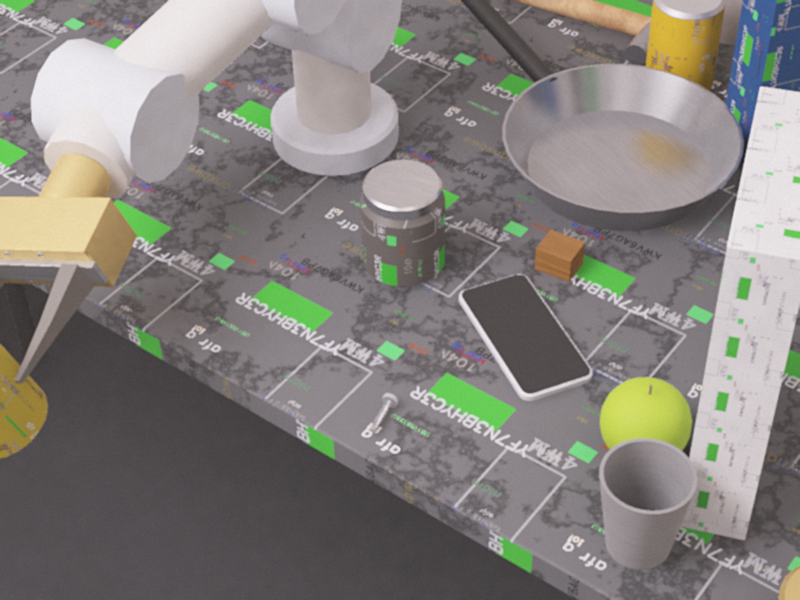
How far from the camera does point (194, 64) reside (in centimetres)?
134.0

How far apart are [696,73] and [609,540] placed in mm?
614

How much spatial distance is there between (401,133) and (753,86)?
1.195 ft

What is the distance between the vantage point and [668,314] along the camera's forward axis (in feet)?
4.64

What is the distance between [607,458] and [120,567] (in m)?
1.04

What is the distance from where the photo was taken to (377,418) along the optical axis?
1314mm

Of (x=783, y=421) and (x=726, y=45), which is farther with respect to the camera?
(x=726, y=45)

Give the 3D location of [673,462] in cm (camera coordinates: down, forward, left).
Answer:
(12.7, 119.2, -21.3)

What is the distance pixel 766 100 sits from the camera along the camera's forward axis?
1.14 metres

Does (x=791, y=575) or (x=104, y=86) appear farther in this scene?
(x=104, y=86)

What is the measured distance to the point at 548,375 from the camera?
1.35 meters

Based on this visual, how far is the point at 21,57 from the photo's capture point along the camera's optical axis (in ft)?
5.65

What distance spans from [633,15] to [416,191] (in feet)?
1.52

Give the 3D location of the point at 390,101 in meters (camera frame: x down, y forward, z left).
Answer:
(-0.207, 1.595, 0.010)

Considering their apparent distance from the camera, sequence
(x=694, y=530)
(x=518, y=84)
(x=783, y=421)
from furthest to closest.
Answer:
(x=518, y=84), (x=783, y=421), (x=694, y=530)

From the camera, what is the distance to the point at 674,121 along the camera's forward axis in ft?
5.28

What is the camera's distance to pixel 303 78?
1523 mm
